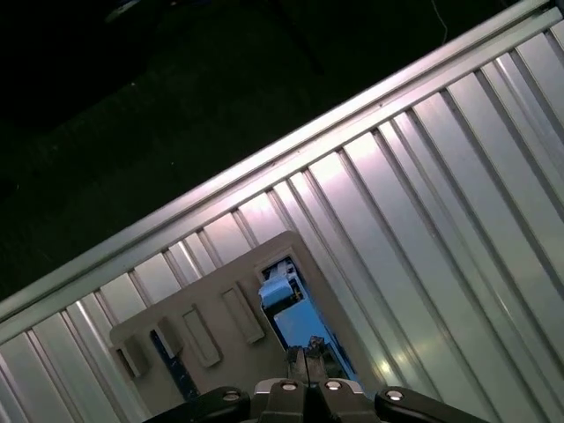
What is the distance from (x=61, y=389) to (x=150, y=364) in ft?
0.32

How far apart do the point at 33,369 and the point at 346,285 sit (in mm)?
320

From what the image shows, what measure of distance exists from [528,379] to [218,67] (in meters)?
1.14

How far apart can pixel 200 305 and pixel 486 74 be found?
360 millimetres

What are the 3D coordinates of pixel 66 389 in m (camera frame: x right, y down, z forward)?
(-0.211, 0.170, 0.341)

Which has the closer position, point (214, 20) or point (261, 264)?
point (261, 264)

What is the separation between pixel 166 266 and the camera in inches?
13.48

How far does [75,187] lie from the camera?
1145 mm

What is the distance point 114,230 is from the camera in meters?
1.14

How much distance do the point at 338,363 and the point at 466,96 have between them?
294 mm

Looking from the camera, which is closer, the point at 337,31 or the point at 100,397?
the point at 100,397

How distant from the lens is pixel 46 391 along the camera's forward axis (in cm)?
34.1

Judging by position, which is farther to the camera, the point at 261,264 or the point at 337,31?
the point at 337,31

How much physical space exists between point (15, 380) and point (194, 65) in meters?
1.05

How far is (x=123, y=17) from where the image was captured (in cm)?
94.9

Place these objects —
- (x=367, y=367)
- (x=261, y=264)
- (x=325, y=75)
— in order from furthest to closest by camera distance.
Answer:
(x=325, y=75), (x=367, y=367), (x=261, y=264)

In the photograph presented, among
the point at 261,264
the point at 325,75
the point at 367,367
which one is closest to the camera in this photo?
the point at 261,264

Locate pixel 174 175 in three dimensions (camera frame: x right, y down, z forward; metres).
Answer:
(-0.345, -0.132, 1.138)

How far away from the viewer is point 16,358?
1.123ft

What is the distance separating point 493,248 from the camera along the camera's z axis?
0.34 m

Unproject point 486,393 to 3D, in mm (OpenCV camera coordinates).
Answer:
(201, 173, 337)

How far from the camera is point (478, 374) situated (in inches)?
13.26

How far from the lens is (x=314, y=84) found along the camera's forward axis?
1.14m
